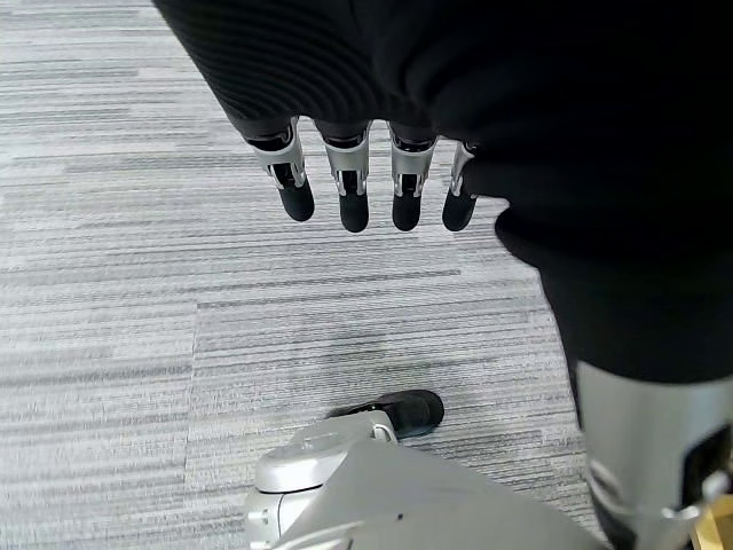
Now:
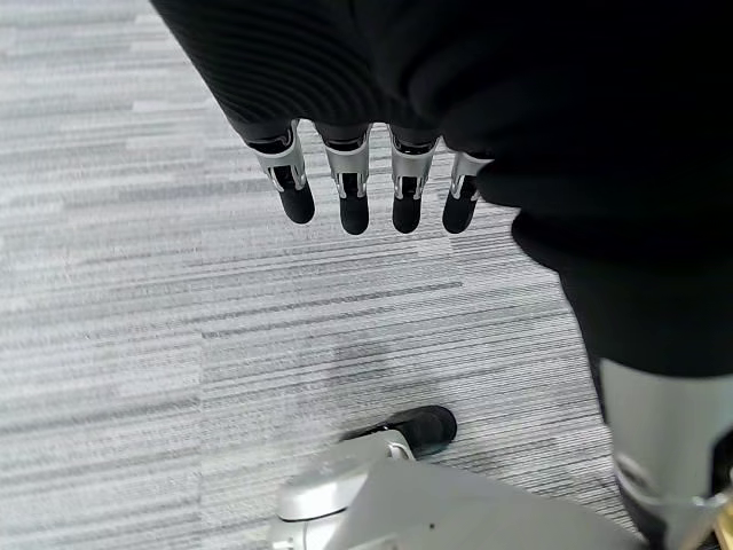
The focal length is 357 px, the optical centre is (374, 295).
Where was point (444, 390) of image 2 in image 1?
[435, 375]
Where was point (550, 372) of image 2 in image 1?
[541, 366]
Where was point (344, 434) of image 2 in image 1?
[332, 411]
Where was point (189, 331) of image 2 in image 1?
[184, 300]
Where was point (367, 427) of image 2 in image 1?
[354, 406]
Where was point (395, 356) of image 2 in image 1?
[388, 339]
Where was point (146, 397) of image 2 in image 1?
[138, 362]
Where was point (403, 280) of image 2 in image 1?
[402, 264]
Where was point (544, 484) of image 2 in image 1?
[525, 474]
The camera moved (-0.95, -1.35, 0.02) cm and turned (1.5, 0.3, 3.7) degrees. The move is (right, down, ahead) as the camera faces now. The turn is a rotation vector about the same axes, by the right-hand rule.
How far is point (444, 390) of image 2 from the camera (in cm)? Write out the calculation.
Same point in image 1: (435, 375)
Lens distortion: small
Corrected for the turn = (435, 375) rotated by (-1.5, -0.3, -3.7) degrees = (439, 381)
Disparity in y = 381 − 390 = -9 px, too small to triangulate
Estimated depth ≈ 55.7 cm
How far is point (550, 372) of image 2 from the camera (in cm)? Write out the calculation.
Same point in image 1: (541, 366)
Lens distortion: small
Corrected for the turn = (541, 366) rotated by (-1.5, -0.3, -3.7) degrees = (544, 365)
Disparity in y = 365 − 372 = -7 px, too small to triangulate
Estimated depth ≈ 58.4 cm
